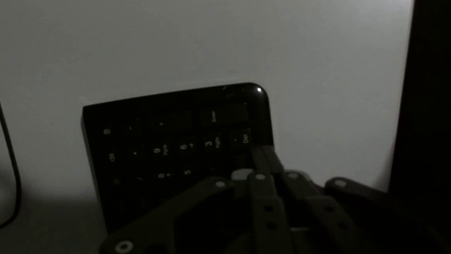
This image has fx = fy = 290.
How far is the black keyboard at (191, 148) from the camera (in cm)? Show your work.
True span ≈ 13.9 cm
Opposite edges: (92, 170), (271, 132)
Span in the image = √((271 - 92)² + (170 - 132)²) = 183 px
Distance = focal length · true span / span in the image = 290 · 13.9 / 183 = 22.0 cm
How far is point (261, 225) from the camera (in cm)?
8.9
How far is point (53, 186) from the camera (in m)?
0.253
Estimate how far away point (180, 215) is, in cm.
10.0
